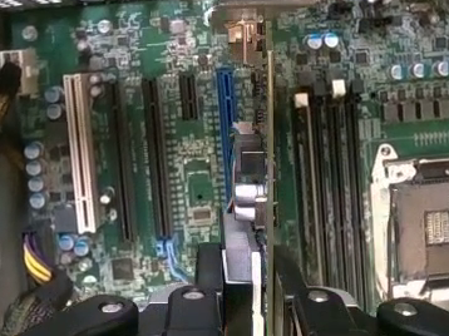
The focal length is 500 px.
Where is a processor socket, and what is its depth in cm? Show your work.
Position in the image: (434, 227)
Opposite edges: (433, 158), (443, 300)
Size in pixels = √((443 − 433)² + (300 − 158)²) = 142 px
Physical size ≈ 8.1 cm
Depth = focal length × physical size / size in pixels = 500 × 8.1 / 142 = 28.5 cm
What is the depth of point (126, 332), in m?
0.10
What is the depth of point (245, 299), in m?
0.12
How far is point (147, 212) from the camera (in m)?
0.28
